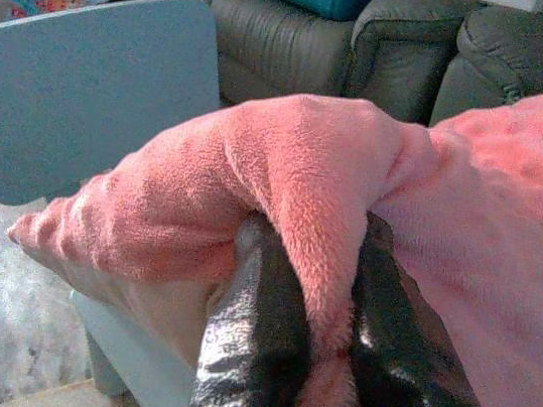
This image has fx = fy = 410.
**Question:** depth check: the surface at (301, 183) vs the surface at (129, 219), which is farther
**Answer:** surface at (129, 219)

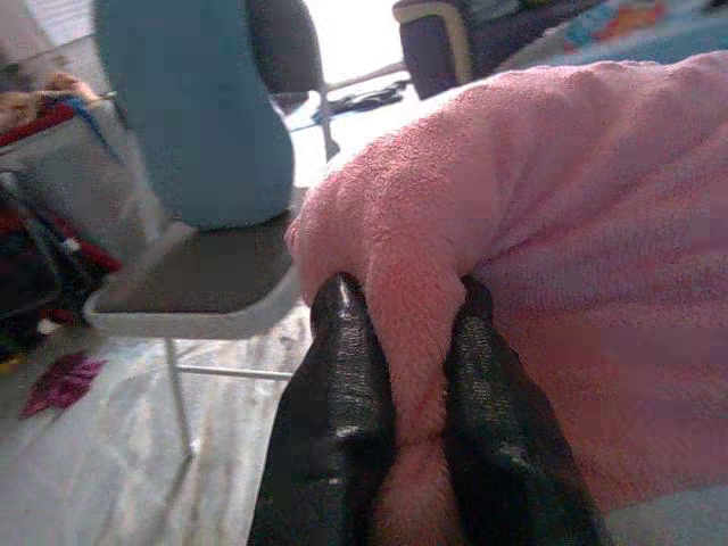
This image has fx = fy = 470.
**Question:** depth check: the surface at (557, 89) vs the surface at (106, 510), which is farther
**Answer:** surface at (106, 510)

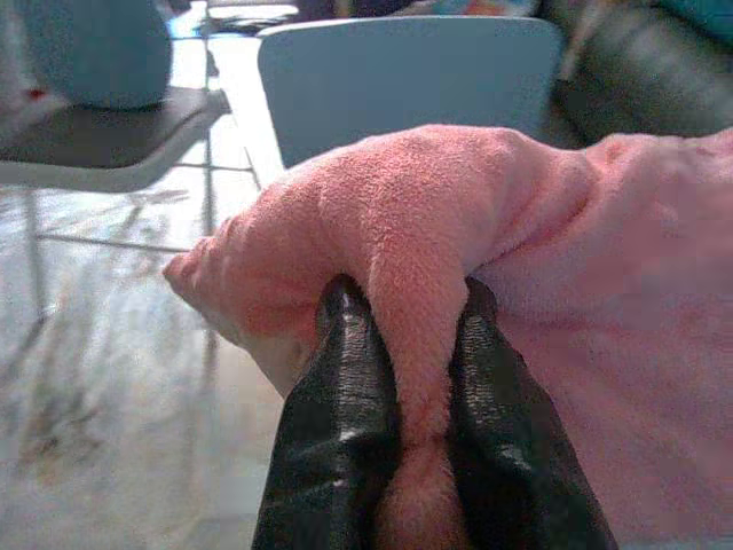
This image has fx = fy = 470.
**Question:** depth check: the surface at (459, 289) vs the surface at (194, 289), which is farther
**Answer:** surface at (194, 289)

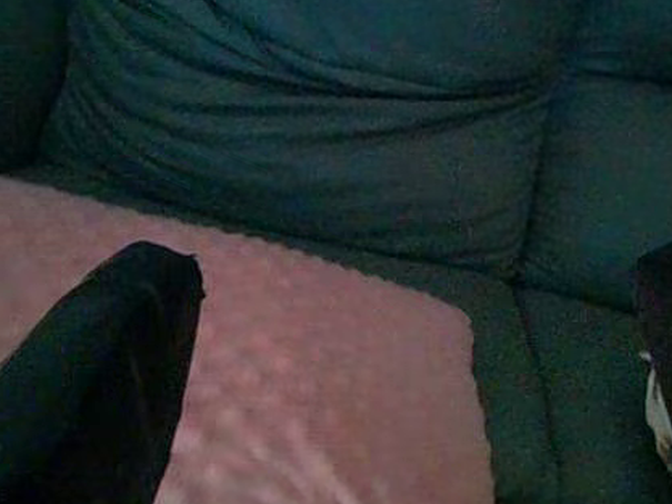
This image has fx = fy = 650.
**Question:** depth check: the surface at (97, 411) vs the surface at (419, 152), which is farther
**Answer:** surface at (419, 152)

